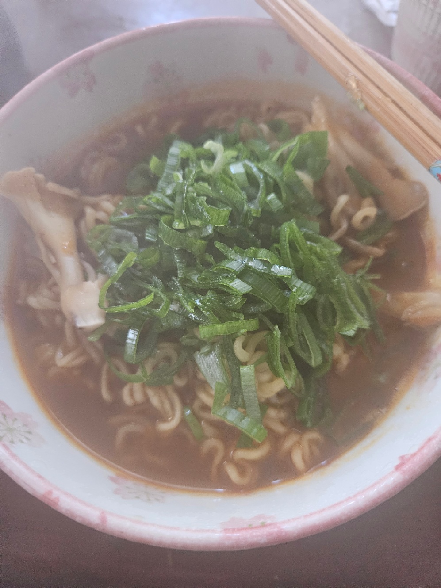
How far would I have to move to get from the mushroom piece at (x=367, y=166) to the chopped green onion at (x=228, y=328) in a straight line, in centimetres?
about 9.3 cm
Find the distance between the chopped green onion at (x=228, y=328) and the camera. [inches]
about 6.9 in
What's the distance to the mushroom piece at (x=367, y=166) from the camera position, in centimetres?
about 21.4 cm
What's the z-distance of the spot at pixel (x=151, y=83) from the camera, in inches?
about 9.0 in
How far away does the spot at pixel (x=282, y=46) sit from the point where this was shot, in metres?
about 0.214 m
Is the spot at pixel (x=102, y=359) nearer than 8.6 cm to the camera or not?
nope
